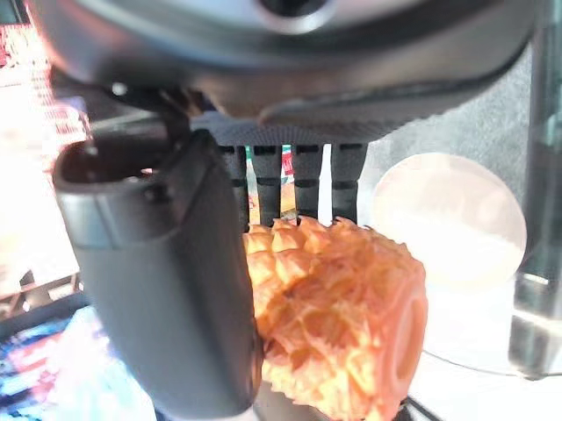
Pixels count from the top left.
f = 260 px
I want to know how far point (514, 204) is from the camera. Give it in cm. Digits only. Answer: 25.5
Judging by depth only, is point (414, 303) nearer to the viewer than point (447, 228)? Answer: Yes.
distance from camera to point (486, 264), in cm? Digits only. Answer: 29.4
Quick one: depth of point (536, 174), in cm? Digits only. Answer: 24.0
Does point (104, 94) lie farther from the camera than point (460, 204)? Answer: No.
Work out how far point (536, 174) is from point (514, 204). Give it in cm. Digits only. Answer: 3.2
